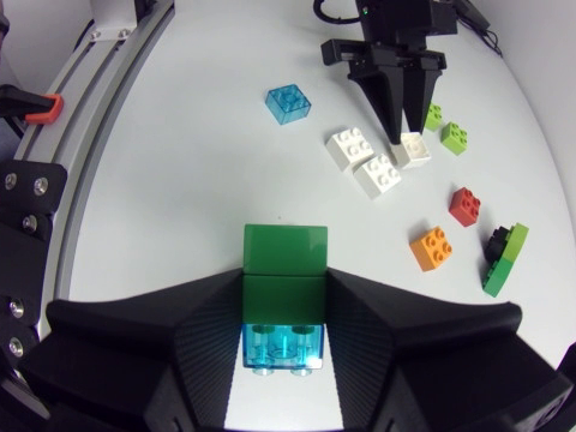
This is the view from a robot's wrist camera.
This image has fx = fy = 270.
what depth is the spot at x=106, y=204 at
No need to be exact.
About 19 cm.
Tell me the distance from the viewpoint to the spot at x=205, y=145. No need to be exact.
About 23 cm.
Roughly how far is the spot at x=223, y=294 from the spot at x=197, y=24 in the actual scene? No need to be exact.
About 36 cm.
